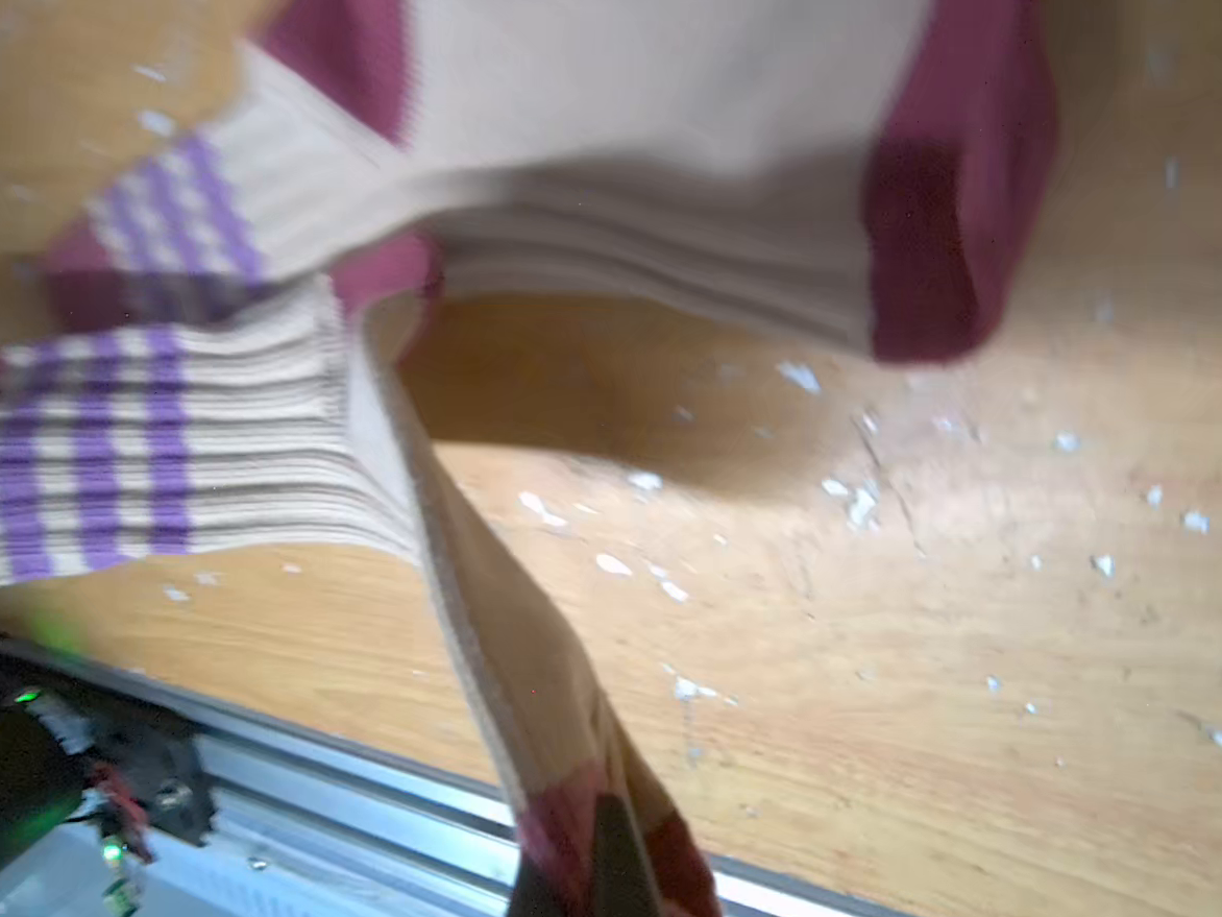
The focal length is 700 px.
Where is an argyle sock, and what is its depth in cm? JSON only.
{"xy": [751, 136], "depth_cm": 14.8}
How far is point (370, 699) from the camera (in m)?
0.271
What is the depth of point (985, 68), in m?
0.123
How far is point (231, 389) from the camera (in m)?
0.210
